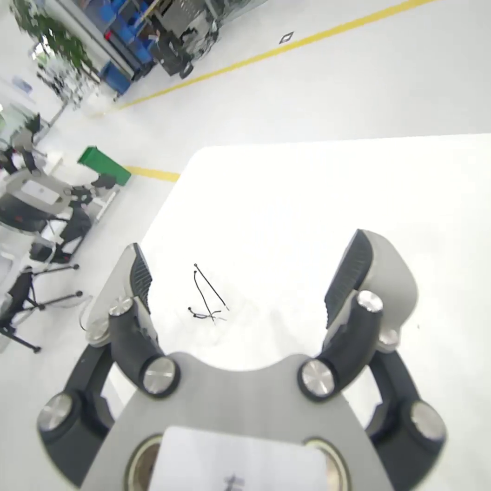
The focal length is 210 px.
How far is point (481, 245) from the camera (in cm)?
21.8
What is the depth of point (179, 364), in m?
0.060
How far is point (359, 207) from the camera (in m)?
0.301
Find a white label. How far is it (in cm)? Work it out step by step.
Pixel: (195, 459)
Edges: (157, 458), (324, 458)
Apparent span = 324 - 157 = 167 px
Actual span ≈ 3.5 cm
Distance from the camera = focal length · actual span / apparent span = 210 · 3.5 / 167 = 4.4 cm
